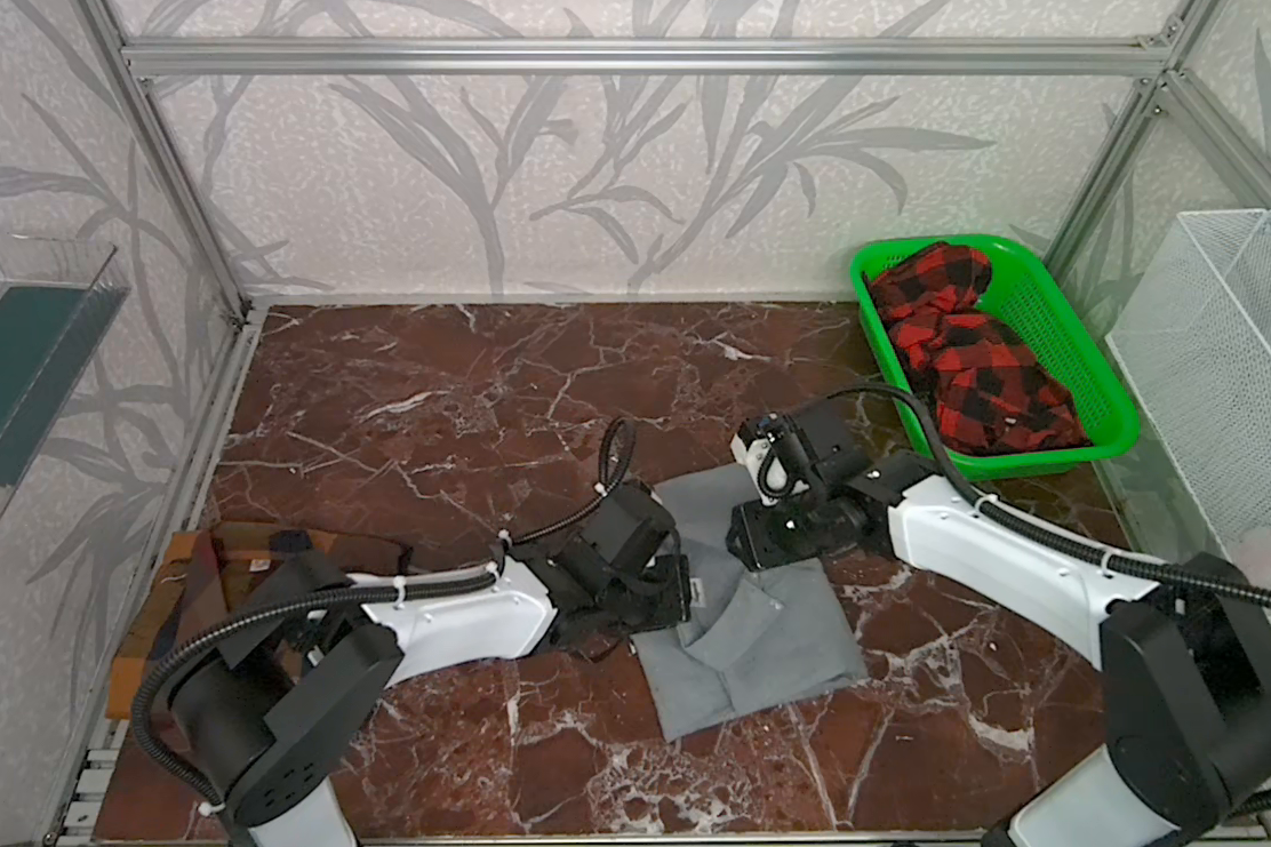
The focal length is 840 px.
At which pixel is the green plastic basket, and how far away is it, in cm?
(1025, 296), 117.7 cm
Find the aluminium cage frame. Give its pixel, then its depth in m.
(146, 60), 0.962 m
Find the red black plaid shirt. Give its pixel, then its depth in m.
(982, 389), 1.062 m
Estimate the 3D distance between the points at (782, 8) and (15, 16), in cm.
79.5
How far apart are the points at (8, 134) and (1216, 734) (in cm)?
106.8
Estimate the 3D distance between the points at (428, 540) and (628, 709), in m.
0.304
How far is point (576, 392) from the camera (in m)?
1.143
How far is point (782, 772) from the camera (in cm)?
83.5
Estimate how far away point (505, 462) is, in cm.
107.0
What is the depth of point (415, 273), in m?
1.258
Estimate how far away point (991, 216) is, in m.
1.195
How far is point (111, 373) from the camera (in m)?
0.993
